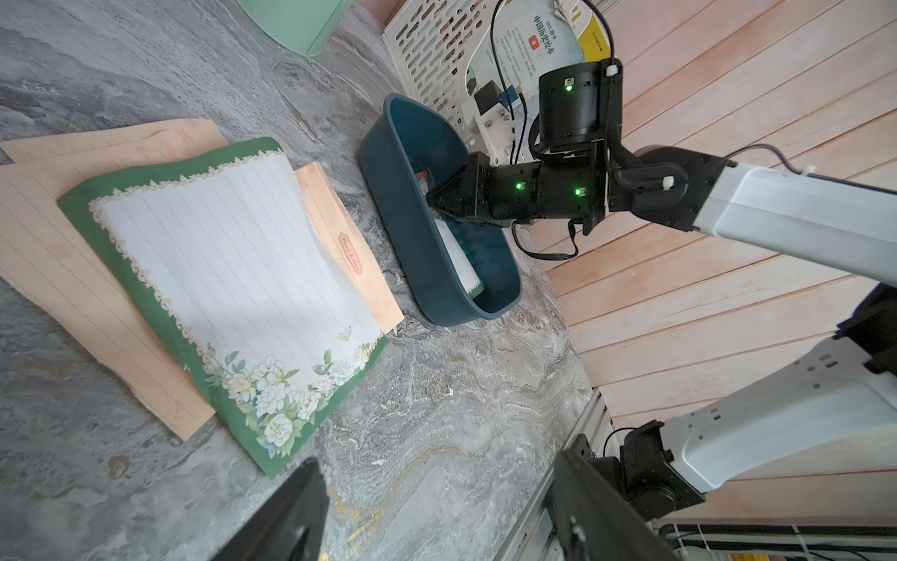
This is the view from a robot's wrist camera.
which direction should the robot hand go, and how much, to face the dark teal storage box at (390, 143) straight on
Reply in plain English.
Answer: Adjust 1.9 inches to the left and 2.6 inches up.
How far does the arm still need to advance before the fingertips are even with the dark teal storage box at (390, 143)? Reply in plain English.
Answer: The dark teal storage box at (390, 143) is 10.2 inches ahead.
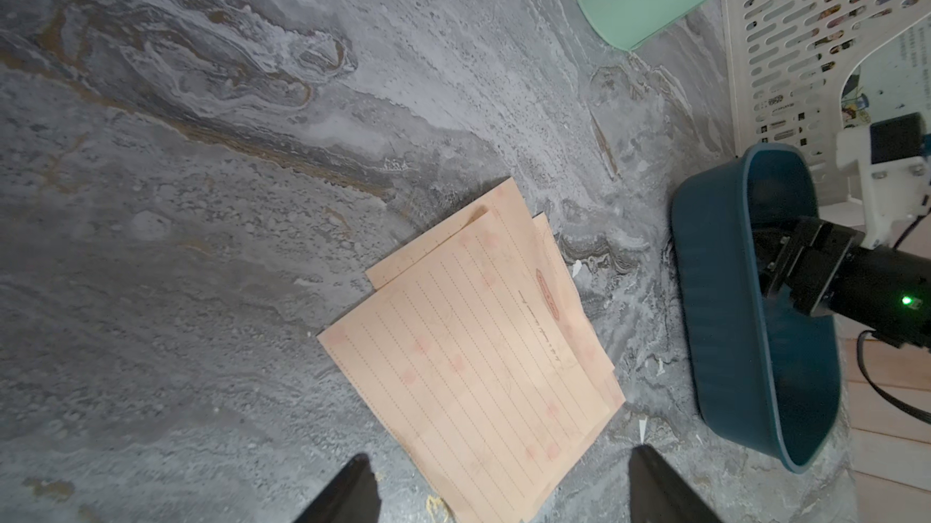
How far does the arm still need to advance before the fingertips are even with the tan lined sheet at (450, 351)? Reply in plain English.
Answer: The tan lined sheet at (450, 351) is 3.4 inches ahead.
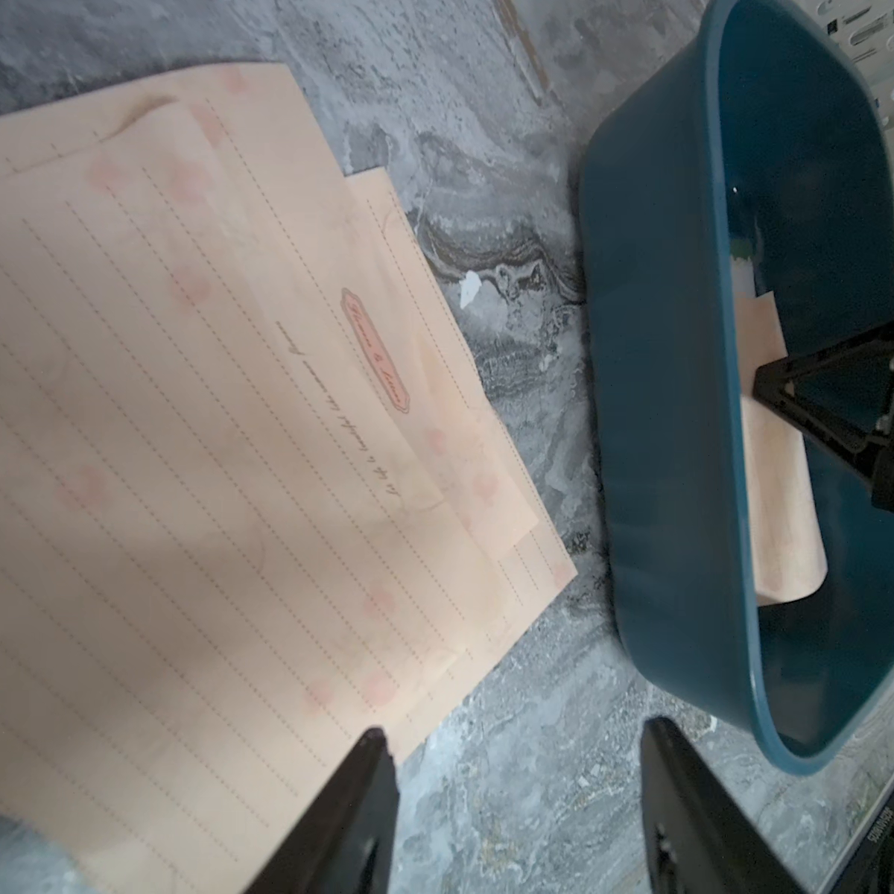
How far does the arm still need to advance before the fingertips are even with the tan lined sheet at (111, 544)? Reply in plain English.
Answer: The tan lined sheet at (111, 544) is 1.0 inches ahead.
